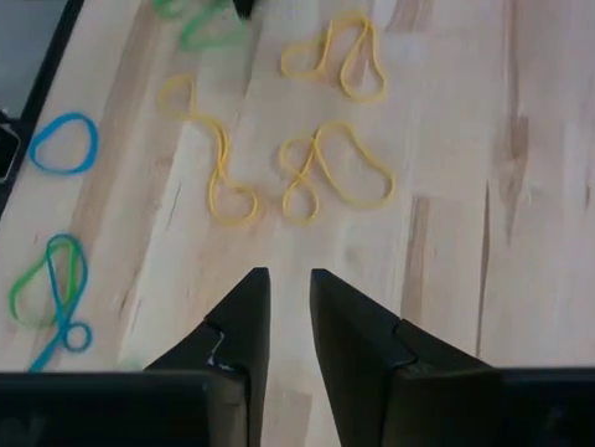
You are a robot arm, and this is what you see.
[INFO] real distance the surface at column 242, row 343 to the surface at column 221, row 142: 0.25 m
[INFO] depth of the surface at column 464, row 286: 0.25 m
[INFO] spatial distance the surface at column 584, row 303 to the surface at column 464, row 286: 0.06 m
